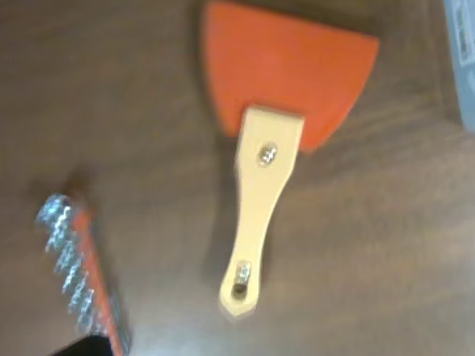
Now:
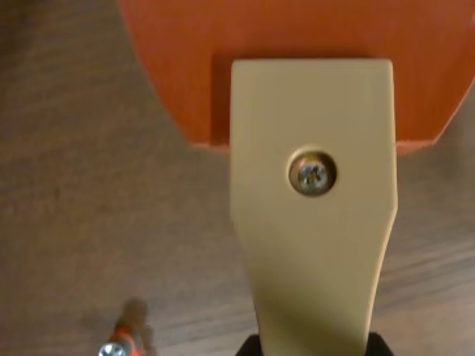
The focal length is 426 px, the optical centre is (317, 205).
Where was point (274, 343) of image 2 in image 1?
moved
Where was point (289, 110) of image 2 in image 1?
out of view
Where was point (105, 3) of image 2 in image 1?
out of view
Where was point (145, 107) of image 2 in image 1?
out of view
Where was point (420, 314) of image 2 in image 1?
[368, 179]
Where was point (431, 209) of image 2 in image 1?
[375, 67]
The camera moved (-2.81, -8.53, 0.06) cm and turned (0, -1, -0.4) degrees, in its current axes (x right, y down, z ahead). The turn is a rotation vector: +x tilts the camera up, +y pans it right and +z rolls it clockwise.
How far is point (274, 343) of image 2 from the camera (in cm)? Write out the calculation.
Same point in image 1: it moved, so can't triangulate
Depth: about 7.6 cm
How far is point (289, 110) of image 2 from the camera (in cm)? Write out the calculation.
Same point in image 1: out of view, so can't triangulate
Depth: about 7.4 cm
